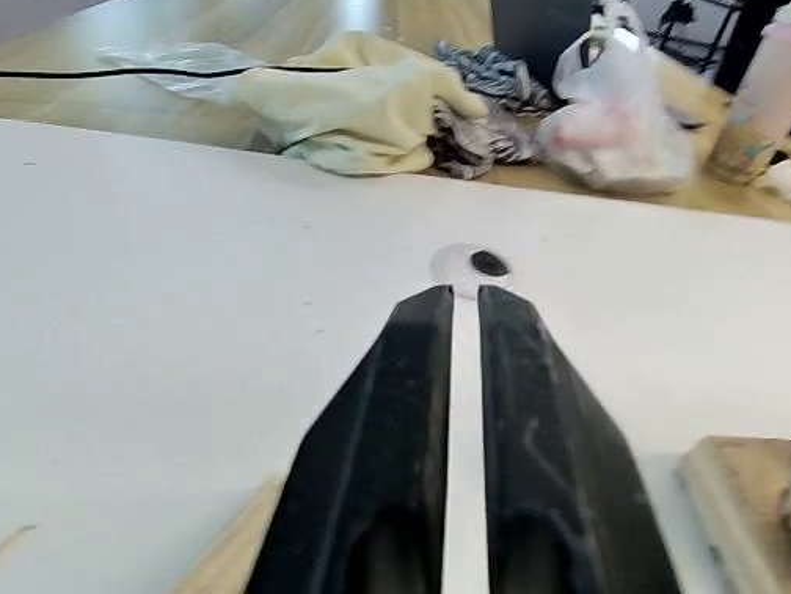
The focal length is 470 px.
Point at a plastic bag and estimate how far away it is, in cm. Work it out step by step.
Pixel: (617, 142)
Opposite edges: (538, 139), (658, 88)
Size in pixels = √((658 - 538)² + (139 - 88)²) = 130 px
True size ≈ 12.9 cm
Depth = focal length · true size / size in pixels = 470 · 12.9 / 130 = 46.6 cm
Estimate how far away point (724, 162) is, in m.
0.585
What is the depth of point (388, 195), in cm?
35.4
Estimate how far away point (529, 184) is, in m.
0.461
